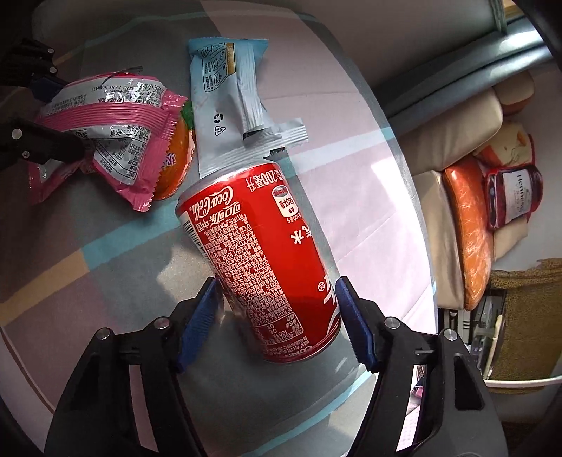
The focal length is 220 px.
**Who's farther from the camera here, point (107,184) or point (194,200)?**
point (107,184)

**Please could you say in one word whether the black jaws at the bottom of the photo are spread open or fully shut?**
Open

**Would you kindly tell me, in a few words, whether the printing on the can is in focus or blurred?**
Mostly in focus

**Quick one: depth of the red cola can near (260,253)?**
about 83 mm

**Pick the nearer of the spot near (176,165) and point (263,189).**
point (263,189)

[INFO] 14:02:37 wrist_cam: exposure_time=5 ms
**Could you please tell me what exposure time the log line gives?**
5 ms

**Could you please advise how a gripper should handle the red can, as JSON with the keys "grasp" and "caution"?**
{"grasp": "close the jaws evenly on both sides of the can's body", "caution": "use gentle force so the thin metal does not dent"}

